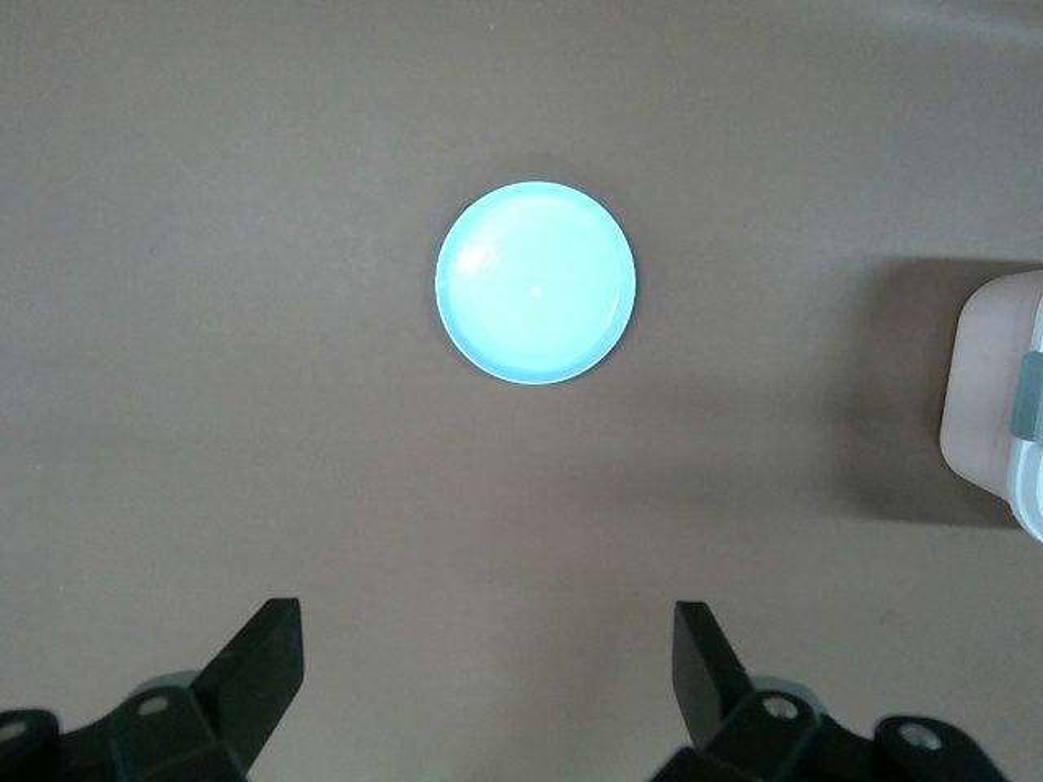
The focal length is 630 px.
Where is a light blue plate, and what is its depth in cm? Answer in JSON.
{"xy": [533, 277], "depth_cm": 60.2}
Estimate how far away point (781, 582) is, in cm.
64.5
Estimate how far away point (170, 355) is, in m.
0.63
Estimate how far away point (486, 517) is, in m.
0.64
